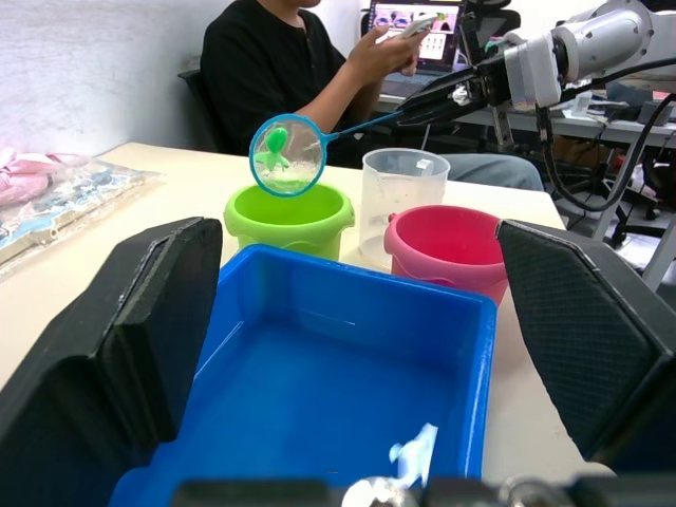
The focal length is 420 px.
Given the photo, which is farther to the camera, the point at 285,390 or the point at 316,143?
the point at 316,143

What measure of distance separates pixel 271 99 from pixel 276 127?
26.23 inches

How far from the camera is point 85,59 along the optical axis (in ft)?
2.25

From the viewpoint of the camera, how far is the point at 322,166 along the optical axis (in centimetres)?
37.0

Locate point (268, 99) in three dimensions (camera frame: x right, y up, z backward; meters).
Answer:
(-0.147, 0.342, -0.949)

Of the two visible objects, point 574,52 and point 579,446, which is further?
point 574,52

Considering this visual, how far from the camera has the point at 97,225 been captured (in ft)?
1.68

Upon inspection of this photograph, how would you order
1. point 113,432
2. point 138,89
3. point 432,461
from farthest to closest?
point 138,89
point 432,461
point 113,432

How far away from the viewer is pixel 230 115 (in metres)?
0.96

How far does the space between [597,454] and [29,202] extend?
626mm

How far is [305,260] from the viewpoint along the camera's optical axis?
312 millimetres

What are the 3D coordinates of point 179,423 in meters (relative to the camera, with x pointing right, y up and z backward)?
(-0.026, -0.030, -0.069)

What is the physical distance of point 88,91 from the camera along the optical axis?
700 mm

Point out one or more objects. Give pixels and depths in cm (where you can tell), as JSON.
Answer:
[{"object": "desk", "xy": [592, 121], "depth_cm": 104.6}, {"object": "lit monitor", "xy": [433, 44]}]

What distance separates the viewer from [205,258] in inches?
3.35

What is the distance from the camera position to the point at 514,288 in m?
0.09

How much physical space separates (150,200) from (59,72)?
0.28 meters

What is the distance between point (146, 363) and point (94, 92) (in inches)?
31.90
